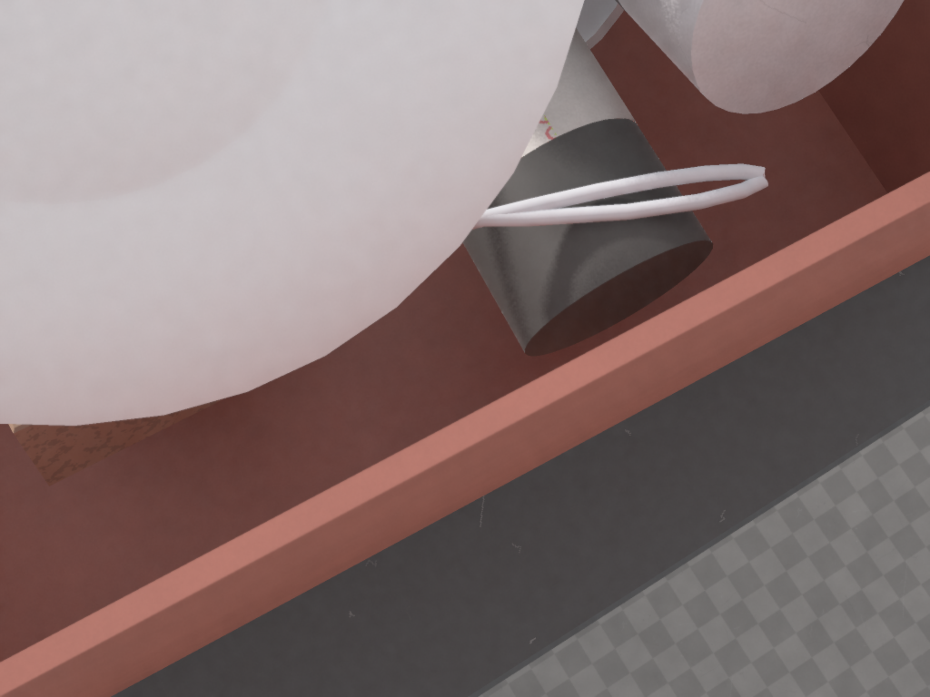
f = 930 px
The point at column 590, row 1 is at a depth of 338 mm.
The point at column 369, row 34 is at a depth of 203 mm.
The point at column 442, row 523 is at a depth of 318 mm.
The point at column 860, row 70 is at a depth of 321 mm.
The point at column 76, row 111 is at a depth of 206 mm.
